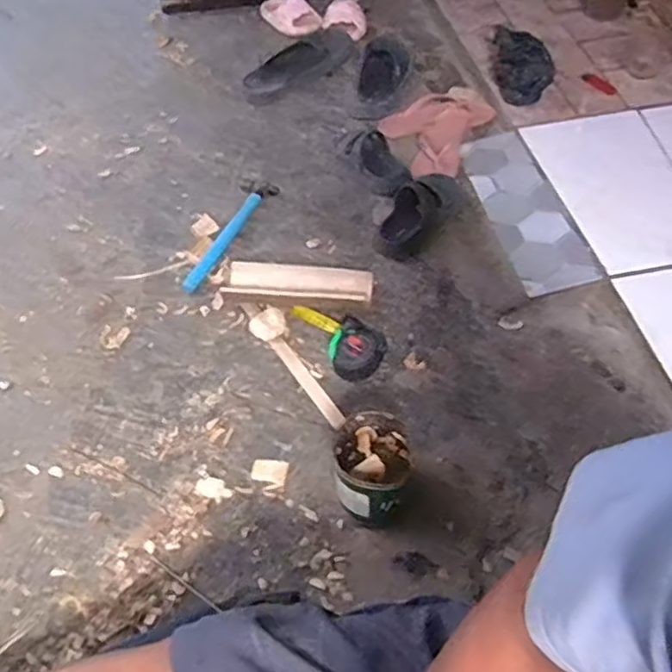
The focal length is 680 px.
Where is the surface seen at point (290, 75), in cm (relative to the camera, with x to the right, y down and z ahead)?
(-9.5, -54.9, 142.6)

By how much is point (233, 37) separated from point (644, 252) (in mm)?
1098

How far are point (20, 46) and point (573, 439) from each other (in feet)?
5.017

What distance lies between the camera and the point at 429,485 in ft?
2.867

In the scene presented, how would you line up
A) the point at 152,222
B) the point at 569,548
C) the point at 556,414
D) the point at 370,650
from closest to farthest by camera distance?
the point at 569,548
the point at 370,650
the point at 556,414
the point at 152,222

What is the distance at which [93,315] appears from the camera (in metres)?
1.098

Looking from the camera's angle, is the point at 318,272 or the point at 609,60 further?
the point at 609,60

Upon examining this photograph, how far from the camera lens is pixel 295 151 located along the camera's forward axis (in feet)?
4.328

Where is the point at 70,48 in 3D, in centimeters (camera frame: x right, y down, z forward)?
(-62.8, -67.9, 160.1)

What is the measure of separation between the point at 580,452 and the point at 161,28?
135.5 cm

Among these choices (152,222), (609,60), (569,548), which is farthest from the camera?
(609,60)

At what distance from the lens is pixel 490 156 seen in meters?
1.226

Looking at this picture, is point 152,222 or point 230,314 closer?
point 230,314

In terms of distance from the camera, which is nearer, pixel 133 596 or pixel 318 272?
pixel 133 596

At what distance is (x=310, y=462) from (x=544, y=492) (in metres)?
0.307

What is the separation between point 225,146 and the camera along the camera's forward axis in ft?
4.409

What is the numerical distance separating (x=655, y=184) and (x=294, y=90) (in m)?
0.723

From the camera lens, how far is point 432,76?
1444 mm

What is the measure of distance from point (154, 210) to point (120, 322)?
26.5 cm

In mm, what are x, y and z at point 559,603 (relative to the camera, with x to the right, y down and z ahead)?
(117, 140, 354)

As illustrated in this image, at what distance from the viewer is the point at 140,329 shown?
1075 mm

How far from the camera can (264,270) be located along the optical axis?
1.098m

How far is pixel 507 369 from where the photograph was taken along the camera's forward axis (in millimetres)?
985
